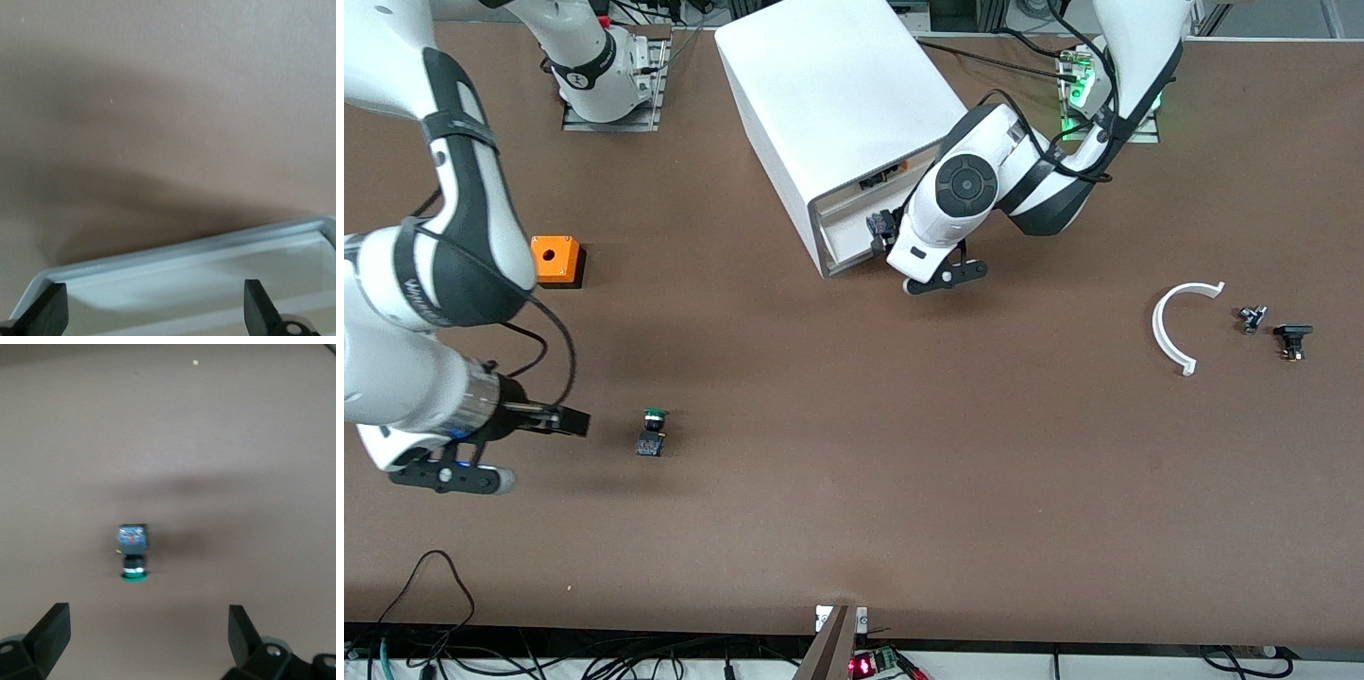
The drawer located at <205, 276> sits 9.7cm from the gripper's fingertips.
